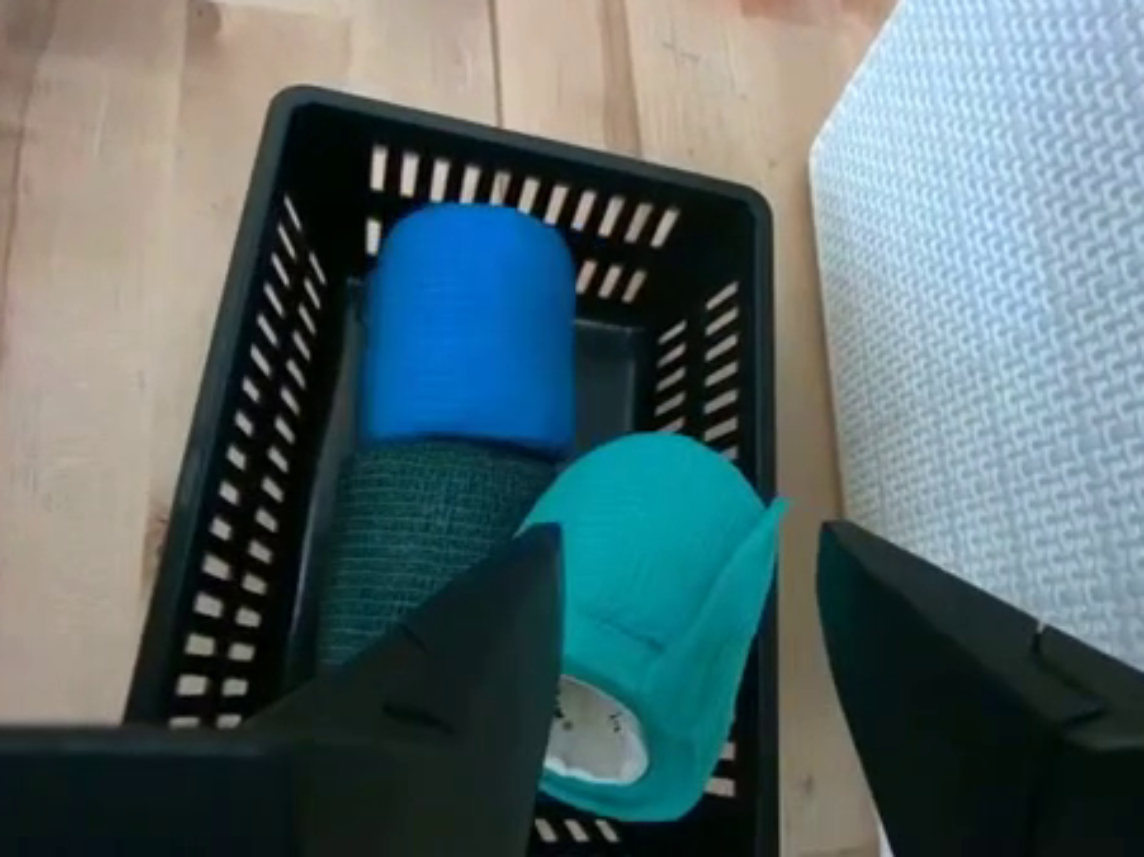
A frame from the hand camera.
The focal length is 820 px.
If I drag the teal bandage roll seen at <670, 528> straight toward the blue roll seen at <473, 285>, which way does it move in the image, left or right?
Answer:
left
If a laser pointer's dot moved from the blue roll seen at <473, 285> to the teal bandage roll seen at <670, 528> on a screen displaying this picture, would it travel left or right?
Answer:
right
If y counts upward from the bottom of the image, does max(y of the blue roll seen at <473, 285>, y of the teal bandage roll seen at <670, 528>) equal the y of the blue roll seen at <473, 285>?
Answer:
yes
